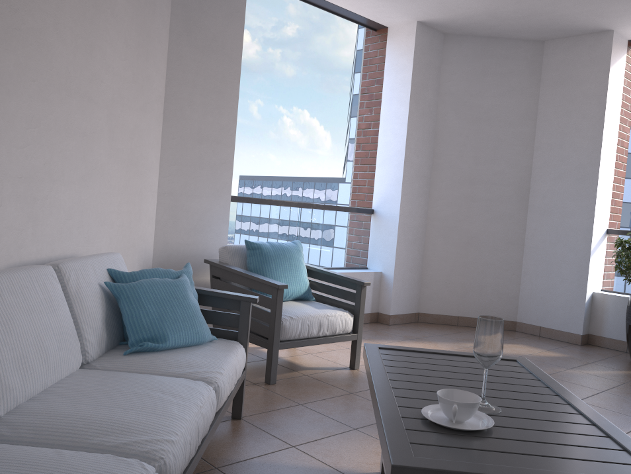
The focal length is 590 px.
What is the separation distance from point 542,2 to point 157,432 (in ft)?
15.3

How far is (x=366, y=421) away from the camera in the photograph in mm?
2966

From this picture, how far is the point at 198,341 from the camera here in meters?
2.51

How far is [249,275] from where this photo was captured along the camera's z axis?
357 centimetres

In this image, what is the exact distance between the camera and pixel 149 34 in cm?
346

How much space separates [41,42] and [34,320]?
3.61 feet

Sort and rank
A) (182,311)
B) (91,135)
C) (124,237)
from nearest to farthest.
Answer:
(182,311) → (91,135) → (124,237)

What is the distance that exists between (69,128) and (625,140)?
523cm

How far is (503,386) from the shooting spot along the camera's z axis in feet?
6.89

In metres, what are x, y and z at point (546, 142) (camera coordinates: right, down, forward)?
(2.26, -0.93, 5.77)

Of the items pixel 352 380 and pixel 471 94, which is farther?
pixel 471 94

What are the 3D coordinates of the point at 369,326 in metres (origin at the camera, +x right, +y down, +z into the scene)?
(0.51, 0.84, 5.54)

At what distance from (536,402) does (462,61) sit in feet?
15.0

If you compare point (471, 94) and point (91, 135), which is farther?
point (471, 94)

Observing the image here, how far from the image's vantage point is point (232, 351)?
255 cm

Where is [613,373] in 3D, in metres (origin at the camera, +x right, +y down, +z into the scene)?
(2.26, 1.04, 4.46)

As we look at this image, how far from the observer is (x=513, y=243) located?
5.90 m

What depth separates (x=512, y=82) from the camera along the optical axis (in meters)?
5.83

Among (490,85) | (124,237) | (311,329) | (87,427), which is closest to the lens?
(87,427)

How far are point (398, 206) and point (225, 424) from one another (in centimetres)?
332

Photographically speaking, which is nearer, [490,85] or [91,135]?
[91,135]

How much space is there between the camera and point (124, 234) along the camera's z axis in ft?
10.9

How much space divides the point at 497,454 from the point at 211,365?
1190mm
